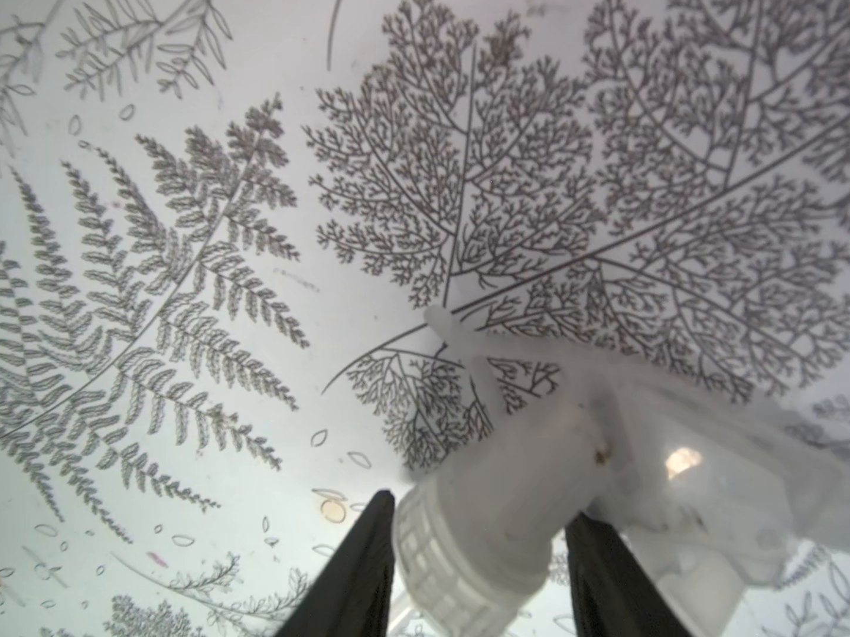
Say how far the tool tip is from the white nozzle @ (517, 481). 0.026 m
